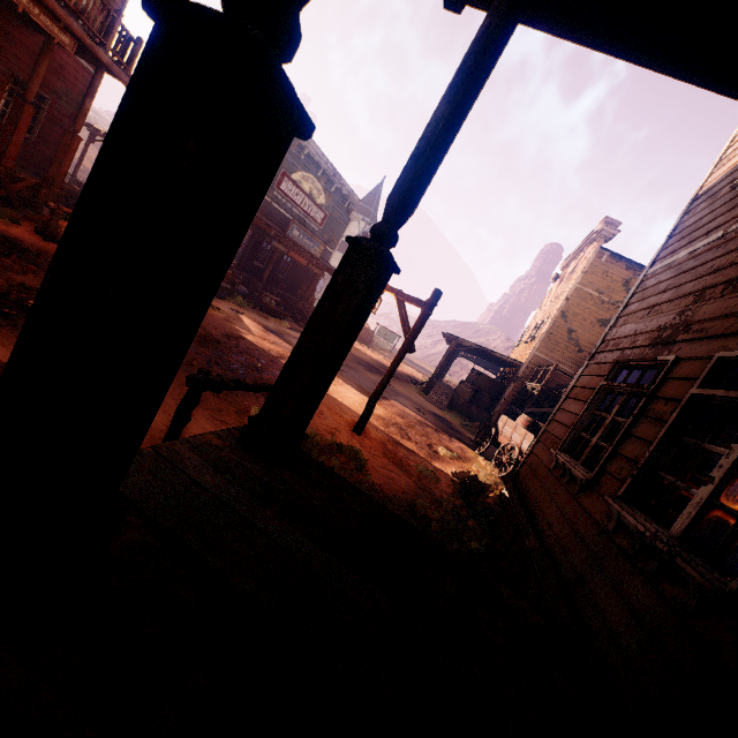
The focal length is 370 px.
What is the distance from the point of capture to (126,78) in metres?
10.7

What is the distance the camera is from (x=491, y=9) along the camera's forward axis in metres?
2.34

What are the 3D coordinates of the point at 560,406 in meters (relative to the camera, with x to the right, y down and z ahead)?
(3.20, 0.62, 6.15)

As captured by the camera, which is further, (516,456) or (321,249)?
(321,249)

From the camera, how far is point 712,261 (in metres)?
4.08

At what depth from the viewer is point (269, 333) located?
13133mm

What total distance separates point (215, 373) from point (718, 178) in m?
8.43

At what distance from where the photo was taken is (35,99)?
39.1 ft

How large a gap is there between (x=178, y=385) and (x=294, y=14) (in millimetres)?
5256

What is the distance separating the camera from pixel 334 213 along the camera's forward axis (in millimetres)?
24484

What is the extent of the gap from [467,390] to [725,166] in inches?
615

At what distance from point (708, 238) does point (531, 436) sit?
7.20m

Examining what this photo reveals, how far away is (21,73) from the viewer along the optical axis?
1120 centimetres

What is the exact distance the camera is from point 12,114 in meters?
9.05

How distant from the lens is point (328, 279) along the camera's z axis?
49688mm

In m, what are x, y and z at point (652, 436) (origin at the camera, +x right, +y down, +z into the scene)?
(2.49, 0.59, 3.25)

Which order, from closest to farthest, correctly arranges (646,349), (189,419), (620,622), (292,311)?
1. (620,622)
2. (189,419)
3. (646,349)
4. (292,311)

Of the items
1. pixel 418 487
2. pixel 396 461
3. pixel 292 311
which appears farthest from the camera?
pixel 292 311

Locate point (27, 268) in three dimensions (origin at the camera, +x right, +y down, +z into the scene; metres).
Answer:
(-6.10, -1.80, 6.58)

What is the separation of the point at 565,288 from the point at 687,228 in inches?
678

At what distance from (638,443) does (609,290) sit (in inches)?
739

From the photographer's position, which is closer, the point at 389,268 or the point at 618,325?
the point at 389,268
